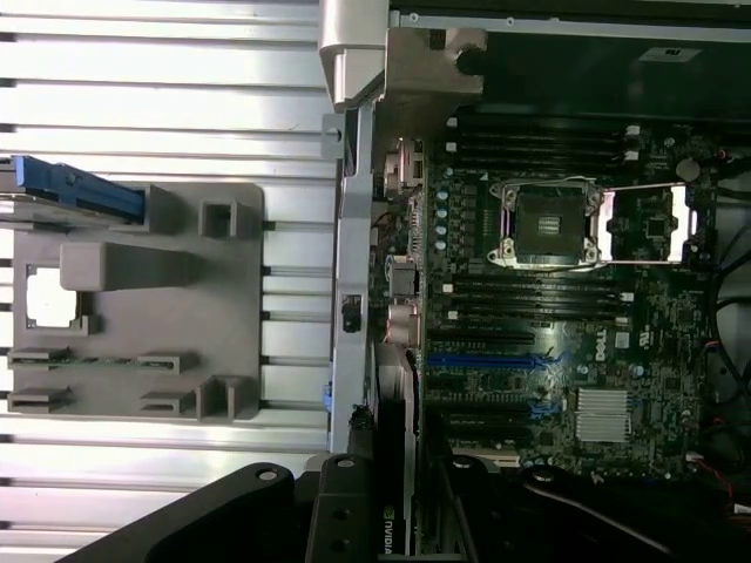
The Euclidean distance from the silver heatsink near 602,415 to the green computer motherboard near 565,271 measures one hundred twenty-five millimetres.
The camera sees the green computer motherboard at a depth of three hundred eighty-six millimetres.
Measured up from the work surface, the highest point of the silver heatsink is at twenty-one millimetres.
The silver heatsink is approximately forty-four millimetres in width.
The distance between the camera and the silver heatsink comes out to three hundred eighty-five millimetres.
